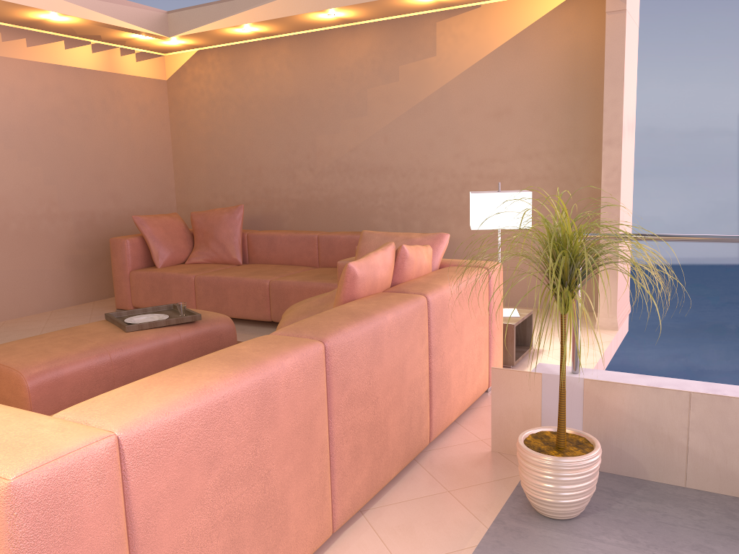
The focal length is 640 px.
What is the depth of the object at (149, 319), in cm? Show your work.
Edges: (124, 321), (168, 314)
Physical size ≈ 25.5 cm
Size in the image = √((168 - 124)² + (321 - 314)²) = 45 px
Distance from the camera = focal length · physical size / size in the image = 640 · 25.5 / 45 = 362.7 cm
